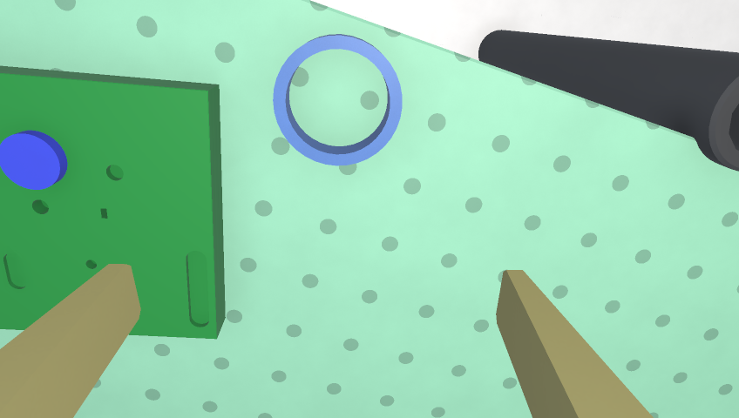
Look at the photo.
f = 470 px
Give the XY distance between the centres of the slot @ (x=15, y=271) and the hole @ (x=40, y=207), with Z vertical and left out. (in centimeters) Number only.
6.4
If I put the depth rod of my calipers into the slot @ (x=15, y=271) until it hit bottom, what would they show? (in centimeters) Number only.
0.3
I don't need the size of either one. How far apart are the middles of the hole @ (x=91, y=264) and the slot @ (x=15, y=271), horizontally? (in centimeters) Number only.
6.0
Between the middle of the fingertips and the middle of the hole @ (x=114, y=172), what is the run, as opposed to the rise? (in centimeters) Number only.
17.1
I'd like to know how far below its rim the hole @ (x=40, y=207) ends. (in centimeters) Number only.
1.2
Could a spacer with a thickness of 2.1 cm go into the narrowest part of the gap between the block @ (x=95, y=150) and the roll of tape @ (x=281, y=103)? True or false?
true
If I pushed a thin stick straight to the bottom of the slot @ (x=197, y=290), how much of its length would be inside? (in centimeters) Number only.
0.5
